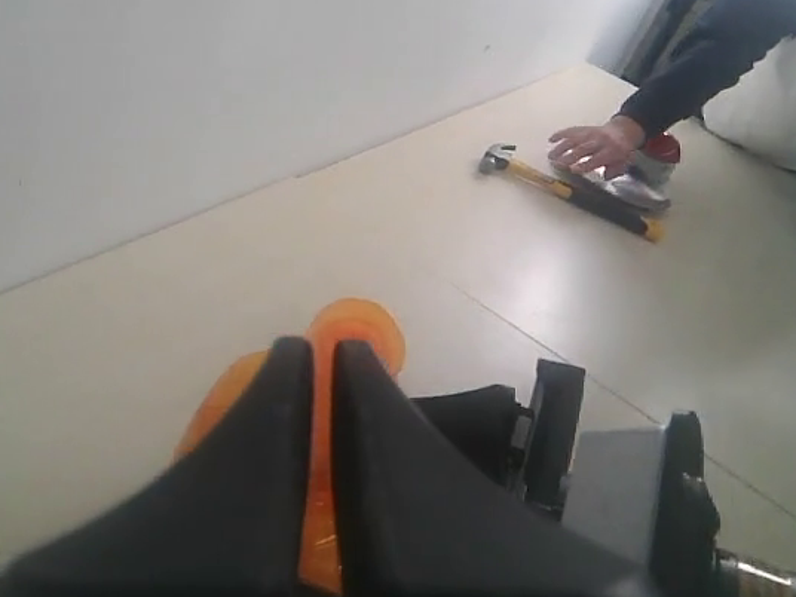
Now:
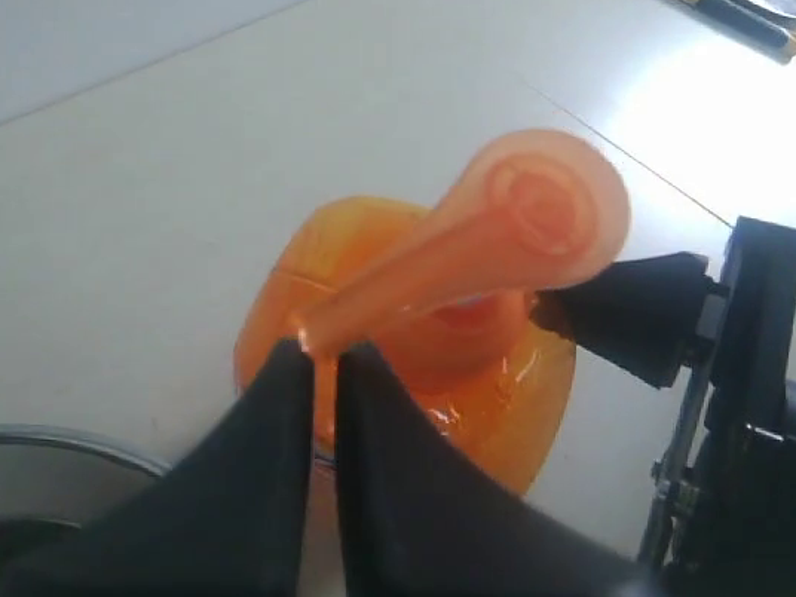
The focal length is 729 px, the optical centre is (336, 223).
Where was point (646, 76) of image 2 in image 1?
[529, 259]
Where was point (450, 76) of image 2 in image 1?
[361, 260]
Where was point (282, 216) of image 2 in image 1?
[211, 384]
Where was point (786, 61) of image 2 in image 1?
[649, 246]
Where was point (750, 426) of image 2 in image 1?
[531, 502]
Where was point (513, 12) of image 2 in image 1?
[414, 206]
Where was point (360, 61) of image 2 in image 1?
[282, 248]
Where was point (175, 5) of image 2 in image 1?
[121, 204]
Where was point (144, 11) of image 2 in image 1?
[94, 210]
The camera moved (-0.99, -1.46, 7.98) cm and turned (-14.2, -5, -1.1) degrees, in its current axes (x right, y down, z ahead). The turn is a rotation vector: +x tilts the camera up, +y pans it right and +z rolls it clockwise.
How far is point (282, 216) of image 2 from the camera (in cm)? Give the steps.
Match in image 1: (211, 384)
Lens distortion: small
Corrected for the turn = (211, 384) rotated by (14.2, 5, 1.1) degrees = (277, 198)
Shift in y = 198 - 216 = -18 px
Pixels from centre = 198 - 223 = -25 px
Depth = (focal length · move down - pixels from centre · move ahead) / shift = (729 · (-1.46) - (-25) · 7.98) / (-18) = (-1064.34 - (-199.5)) / (-18) = -864.84 / (-18) = 48.0 cm
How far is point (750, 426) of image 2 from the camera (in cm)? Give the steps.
Match in image 1: (531, 502)
Lens distortion: small
Corrected for the turn = (531, 502) rotated by (14.2, 5, 1.1) degrees = (583, 318)
Shift in x = 583 - 750 = -167 px
Pixels from centre = 583 - 336 = 247 px
Depth = (focal length · move right - pixels from centre · move ahead) / shift = (729 · (-0.99) - 247 · 7.98) / (-167) = (-721.71 - 1971.06) / (-167) = -2692.77 / (-167) = 16.1 cm
